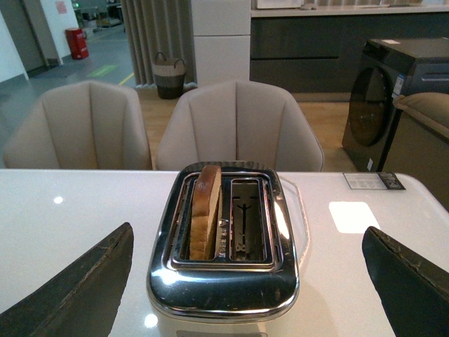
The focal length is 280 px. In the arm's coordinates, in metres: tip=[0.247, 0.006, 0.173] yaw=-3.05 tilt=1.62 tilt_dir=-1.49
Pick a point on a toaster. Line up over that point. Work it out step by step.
Toaster: at (224, 274)
Where the gripper would land: below the image
Gap right in the image ~ -0.012 m
Gap up in the image ~ 0.116 m
Image right, in the arm's axes = (cos(yaw), sin(yaw)) = (cos(-3.05), sin(-3.05)) = (-0.996, -0.091)
Image up, in the arm's axes = (-sin(yaw), cos(yaw)) = (0.091, -0.996)
Move = gap right * image right + gap up * image up = -0.012 * (-0.996, -0.091) + 0.116 * (0.091, -0.996) = (0.023, -0.114) m
Target = tip + move = (0.247, 0.006) + (0.023, -0.114) = (0.270, -0.108) m
Distance to move = sqrt(0.023**2 + (-0.114)**2) = 0.116 m
Lined up already (within 0.02 m)? 0.116 >= 0.02, so no
